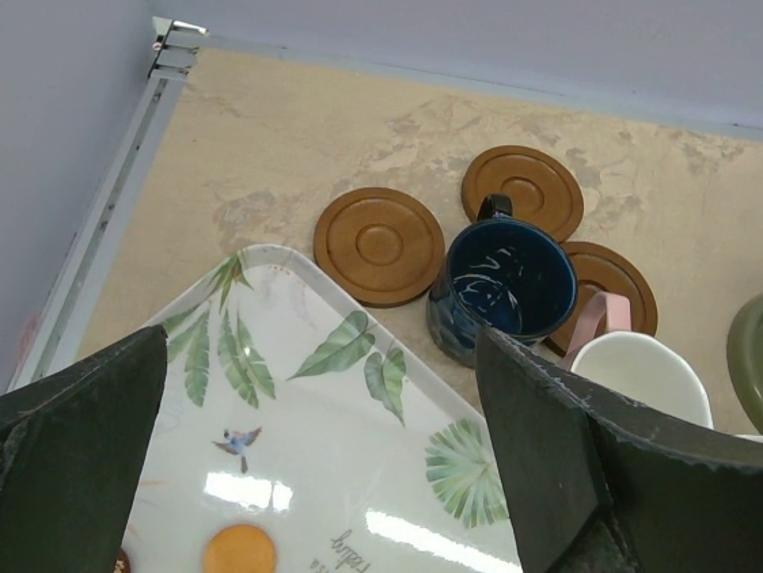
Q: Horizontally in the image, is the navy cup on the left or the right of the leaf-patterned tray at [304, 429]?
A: right
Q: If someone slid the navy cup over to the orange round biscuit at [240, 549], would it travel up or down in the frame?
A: down
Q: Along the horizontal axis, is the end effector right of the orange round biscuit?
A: yes
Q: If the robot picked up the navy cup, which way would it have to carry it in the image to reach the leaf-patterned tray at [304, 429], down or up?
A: down
